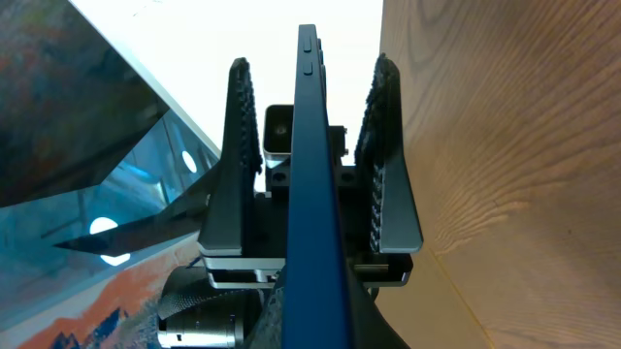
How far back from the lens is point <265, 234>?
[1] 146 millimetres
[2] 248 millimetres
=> [1]
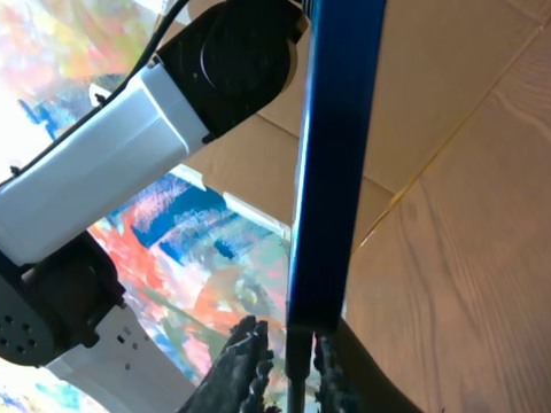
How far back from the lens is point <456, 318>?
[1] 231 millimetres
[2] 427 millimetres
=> [2]
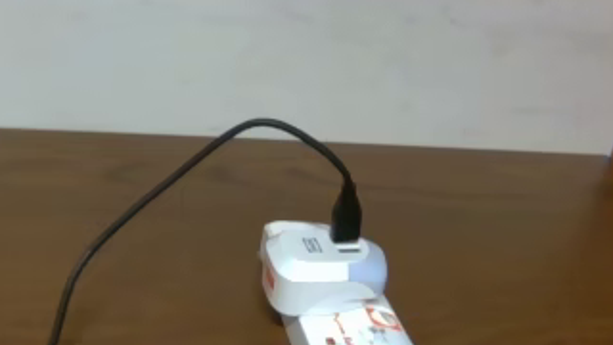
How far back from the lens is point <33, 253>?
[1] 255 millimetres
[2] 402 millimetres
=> [2]
